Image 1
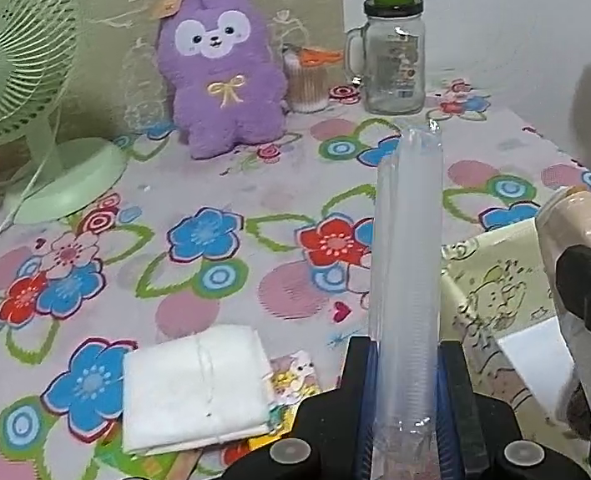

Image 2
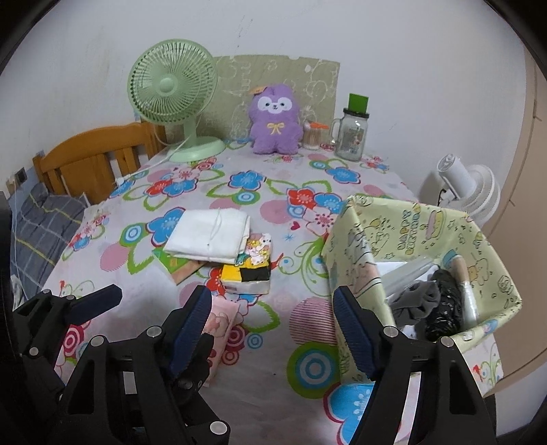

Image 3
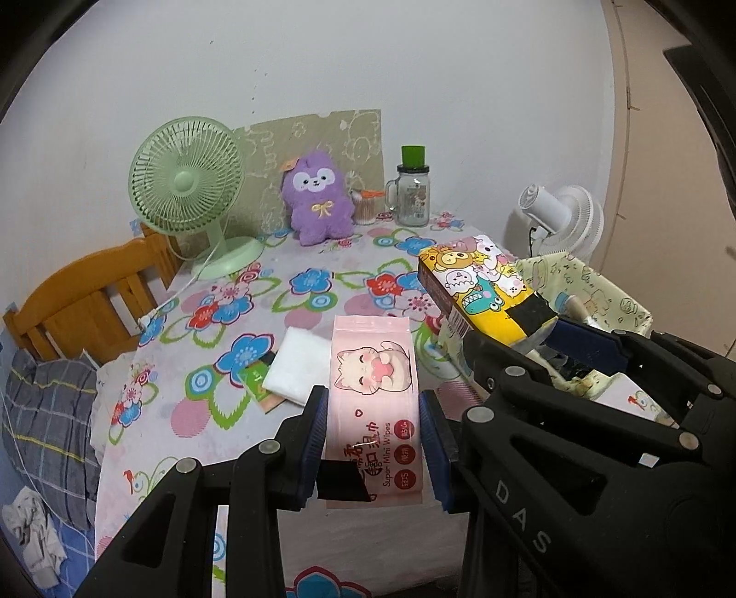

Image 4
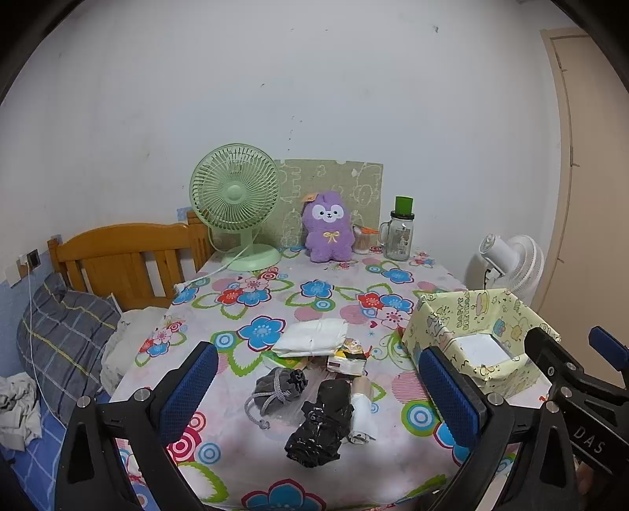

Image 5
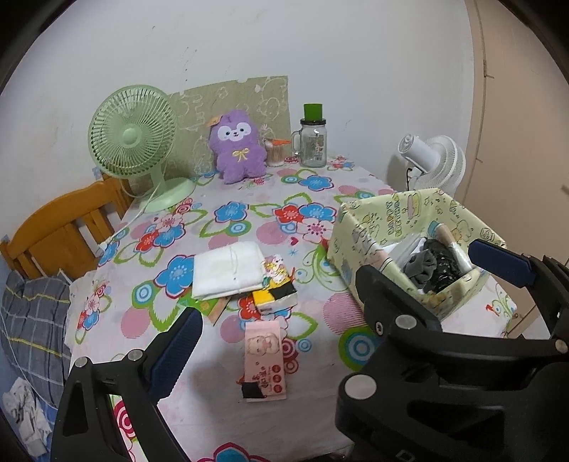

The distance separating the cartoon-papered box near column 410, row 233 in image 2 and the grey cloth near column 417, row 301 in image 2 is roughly 88 mm.
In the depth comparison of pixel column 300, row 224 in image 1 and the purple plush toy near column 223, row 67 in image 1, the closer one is pixel column 300, row 224 in image 1.
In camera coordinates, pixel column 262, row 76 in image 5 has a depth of 509 mm.
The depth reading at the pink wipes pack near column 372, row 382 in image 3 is 125 mm.
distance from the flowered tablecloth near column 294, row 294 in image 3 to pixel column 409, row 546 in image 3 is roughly 379 mm
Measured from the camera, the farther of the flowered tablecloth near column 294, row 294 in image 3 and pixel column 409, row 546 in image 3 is the flowered tablecloth near column 294, row 294 in image 3.
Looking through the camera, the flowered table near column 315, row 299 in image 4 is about 505 mm away.
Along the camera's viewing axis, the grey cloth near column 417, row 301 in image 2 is 156 mm out.
